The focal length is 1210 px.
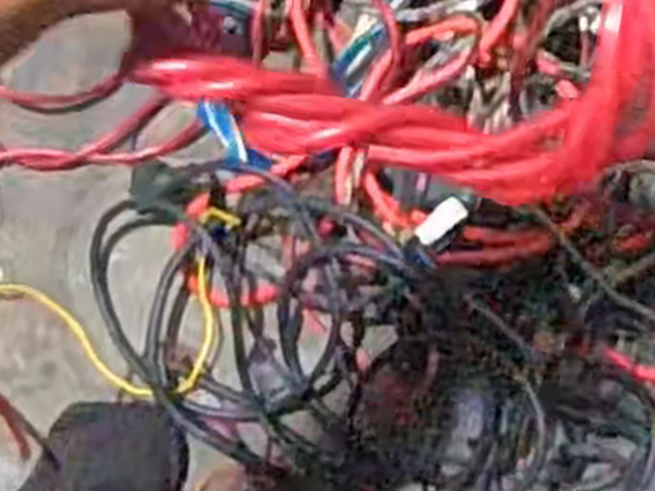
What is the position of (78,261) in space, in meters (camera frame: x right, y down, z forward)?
(-0.161, 0.011, 0.793)

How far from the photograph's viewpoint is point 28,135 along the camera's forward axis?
0.812 m

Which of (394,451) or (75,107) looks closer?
(394,451)

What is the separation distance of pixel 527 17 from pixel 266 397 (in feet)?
0.934

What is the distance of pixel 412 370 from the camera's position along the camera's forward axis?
74.1 centimetres

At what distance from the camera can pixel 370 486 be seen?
29.10 inches

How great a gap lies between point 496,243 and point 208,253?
17.8cm

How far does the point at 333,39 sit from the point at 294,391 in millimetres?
229

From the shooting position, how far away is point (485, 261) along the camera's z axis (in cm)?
73.1

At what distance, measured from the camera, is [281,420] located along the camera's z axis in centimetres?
75.5

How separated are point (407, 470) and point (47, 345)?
0.796 feet

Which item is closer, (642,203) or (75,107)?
(642,203)

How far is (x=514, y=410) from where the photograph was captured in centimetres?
73.1

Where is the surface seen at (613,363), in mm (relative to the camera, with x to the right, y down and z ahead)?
(176, 73, 740)

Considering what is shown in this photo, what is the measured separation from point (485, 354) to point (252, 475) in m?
0.163

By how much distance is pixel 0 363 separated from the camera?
779mm

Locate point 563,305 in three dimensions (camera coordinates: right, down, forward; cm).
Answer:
(14.4, 3.7, 73.5)

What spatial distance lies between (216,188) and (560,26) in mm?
232

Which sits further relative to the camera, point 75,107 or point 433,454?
point 75,107

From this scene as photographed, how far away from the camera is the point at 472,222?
0.728m

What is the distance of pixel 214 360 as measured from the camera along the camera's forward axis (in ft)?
2.522
